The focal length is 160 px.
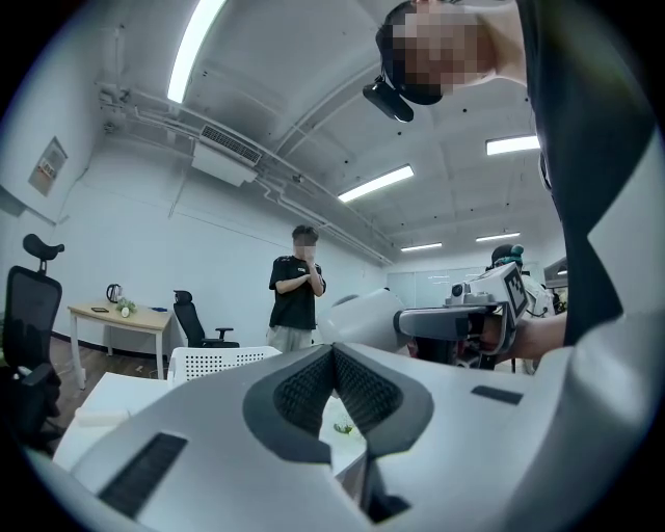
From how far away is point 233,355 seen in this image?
46.7 cm

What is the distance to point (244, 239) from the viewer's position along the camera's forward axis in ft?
8.216

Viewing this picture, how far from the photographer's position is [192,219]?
1877mm

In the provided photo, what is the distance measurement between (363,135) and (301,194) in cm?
167.7

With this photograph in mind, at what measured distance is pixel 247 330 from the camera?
2.403 metres

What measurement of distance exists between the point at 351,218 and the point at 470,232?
4.049 metres

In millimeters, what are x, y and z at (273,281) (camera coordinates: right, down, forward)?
(-488, 116, 1268)

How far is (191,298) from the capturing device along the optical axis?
1.595 metres

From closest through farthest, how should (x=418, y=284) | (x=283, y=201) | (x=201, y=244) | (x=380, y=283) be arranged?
(x=201, y=244) → (x=283, y=201) → (x=418, y=284) → (x=380, y=283)

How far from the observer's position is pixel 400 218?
462.8cm

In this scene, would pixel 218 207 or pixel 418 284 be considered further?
pixel 418 284

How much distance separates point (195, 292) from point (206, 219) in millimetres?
1129

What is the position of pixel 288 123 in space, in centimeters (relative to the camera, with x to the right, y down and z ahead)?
(-59.7, -196.9, 166.2)

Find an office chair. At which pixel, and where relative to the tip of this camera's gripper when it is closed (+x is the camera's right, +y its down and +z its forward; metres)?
(196, 323), offset (-1.688, 0.650, 1.432)

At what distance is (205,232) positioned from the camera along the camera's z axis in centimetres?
202.5

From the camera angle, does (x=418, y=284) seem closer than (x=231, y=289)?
No

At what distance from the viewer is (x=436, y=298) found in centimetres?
453.7

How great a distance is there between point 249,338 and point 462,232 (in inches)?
260.92
